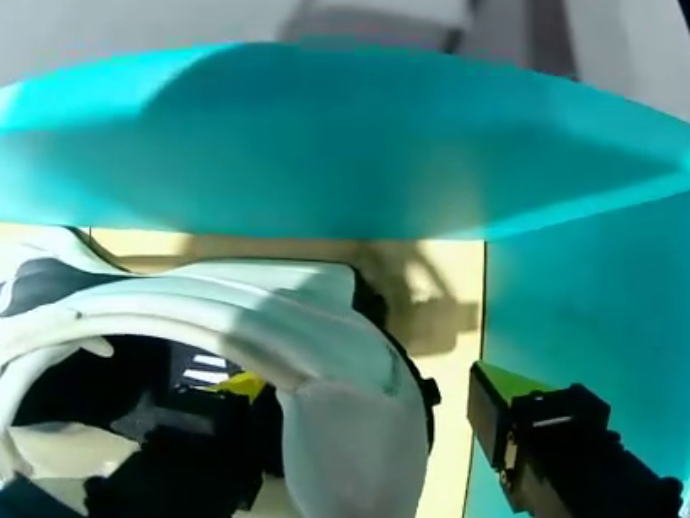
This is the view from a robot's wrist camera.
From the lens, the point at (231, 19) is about 6.5 in away.
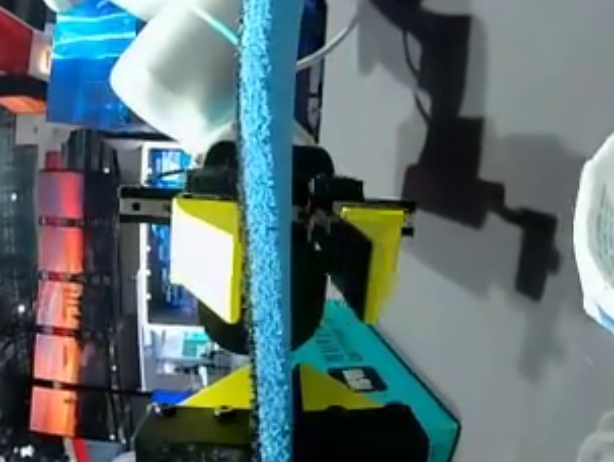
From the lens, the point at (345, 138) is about 28.8 in away.
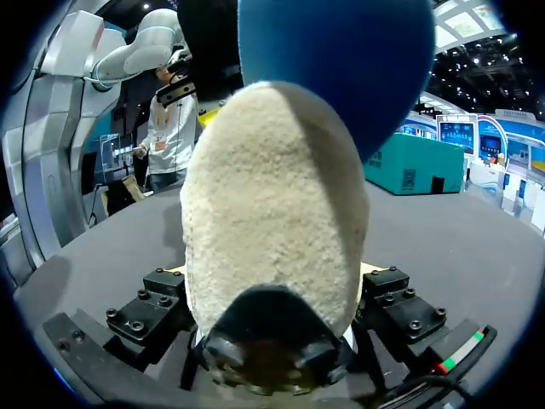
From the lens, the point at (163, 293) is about 2.4 in away.
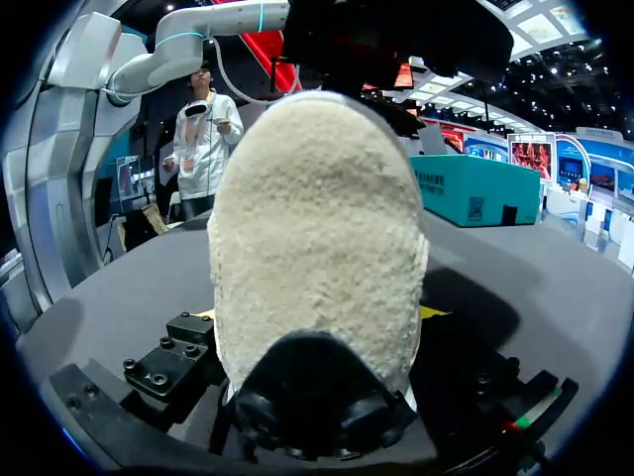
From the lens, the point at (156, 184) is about 97.4 in away.
